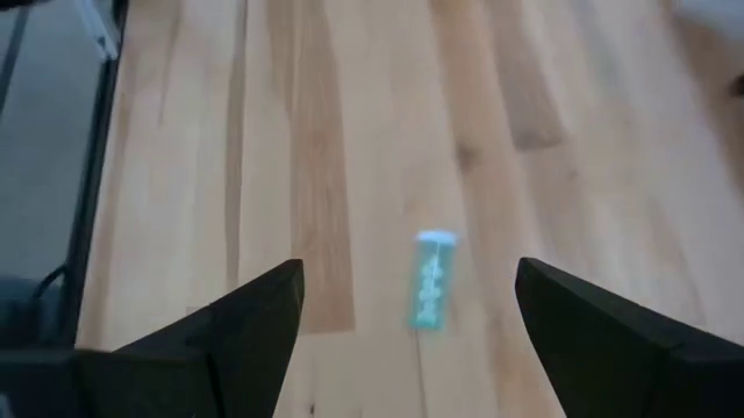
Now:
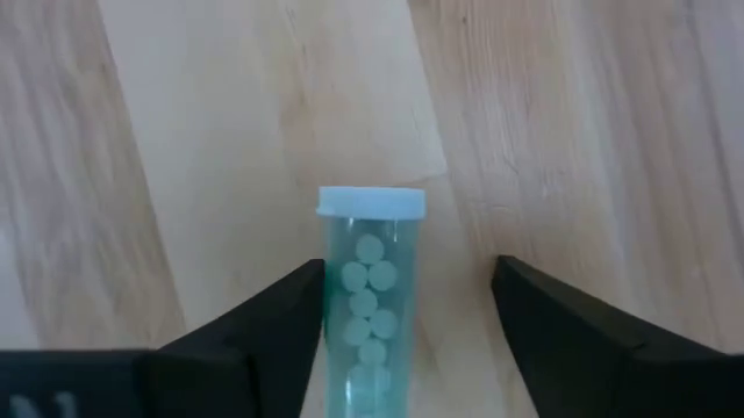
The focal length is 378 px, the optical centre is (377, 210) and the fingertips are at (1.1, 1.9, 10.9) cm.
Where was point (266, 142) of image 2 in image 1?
[398, 217]
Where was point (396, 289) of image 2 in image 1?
[442, 279]
